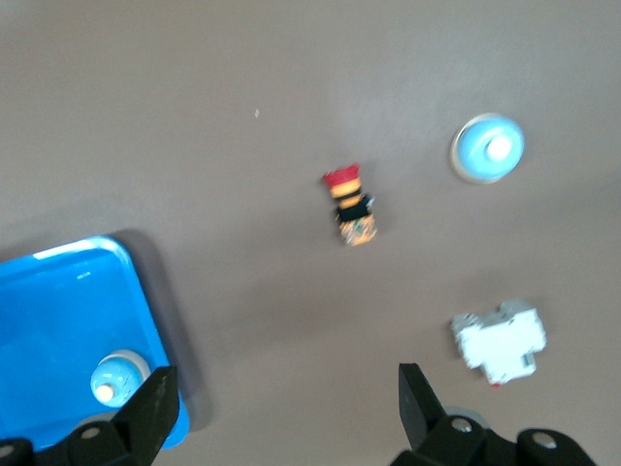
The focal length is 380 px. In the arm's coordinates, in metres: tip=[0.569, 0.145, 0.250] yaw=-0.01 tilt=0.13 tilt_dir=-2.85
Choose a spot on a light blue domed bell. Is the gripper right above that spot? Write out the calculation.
Light blue domed bell: pixel (488, 146)
Spot straight below the gripper: (329, 252)
Error right in the picture: about 0.149 m
Error up in the picture: about 0.109 m
Picture right, in the arm's axes = (cos(yaw), sin(yaw)) = (cos(-0.01), sin(-0.01)) = (1.000, -0.010)
Picture up, in the arm's axes = (-sin(yaw), cos(yaw)) = (0.010, 1.000)
Move = error right * picture right + error up * picture up = 0.149 * (1.000, -0.010) + 0.109 * (0.010, 1.000) = (0.150, 0.108) m
Target = tip + move = (0.569, 0.145) + (0.150, 0.108) = (0.719, 0.253) m
Length of the move = sqrt(0.150^2 + 0.108^2) = 0.185 m
Lined up (within 0.02 m)? 0.185 >= 0.02, so no
